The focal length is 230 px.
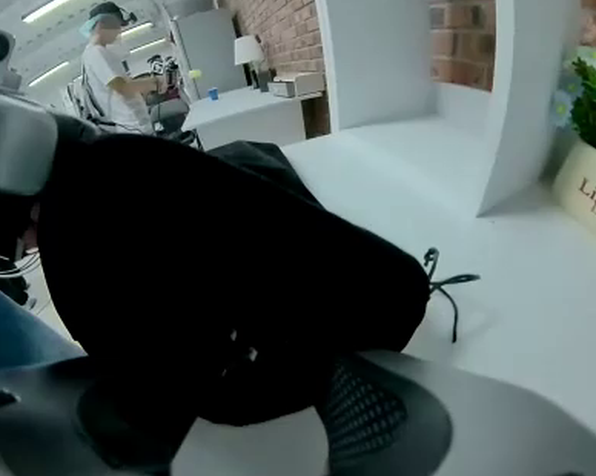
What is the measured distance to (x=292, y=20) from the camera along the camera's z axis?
2.835ft

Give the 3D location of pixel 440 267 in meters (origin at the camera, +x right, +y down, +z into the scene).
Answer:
(0.116, 0.025, 0.177)

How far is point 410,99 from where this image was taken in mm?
399

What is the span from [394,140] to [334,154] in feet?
0.34

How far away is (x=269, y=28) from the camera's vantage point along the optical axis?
1111 mm

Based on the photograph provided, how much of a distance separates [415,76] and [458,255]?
1.271 feet

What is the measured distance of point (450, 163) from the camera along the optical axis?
278 millimetres

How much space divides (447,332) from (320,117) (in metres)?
1.06

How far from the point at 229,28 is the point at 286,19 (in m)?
1.12

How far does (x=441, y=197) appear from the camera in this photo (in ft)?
0.77

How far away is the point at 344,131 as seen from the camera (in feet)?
1.28

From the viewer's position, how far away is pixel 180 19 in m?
1.33

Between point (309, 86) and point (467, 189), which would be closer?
point (467, 189)

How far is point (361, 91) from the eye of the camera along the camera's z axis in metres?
0.36

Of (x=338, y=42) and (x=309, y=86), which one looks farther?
(x=309, y=86)

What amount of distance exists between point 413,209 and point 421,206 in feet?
0.03

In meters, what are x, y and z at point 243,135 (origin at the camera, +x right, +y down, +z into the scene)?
(-0.226, -0.437, 0.913)

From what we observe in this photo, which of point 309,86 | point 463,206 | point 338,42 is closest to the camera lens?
point 463,206

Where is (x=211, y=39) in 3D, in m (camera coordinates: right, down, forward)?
(-0.710, -1.743, 1.529)

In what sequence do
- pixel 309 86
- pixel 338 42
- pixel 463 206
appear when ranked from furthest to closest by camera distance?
1. pixel 309 86
2. pixel 338 42
3. pixel 463 206

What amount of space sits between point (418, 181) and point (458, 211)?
63 mm

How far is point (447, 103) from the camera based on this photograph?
0.38 metres
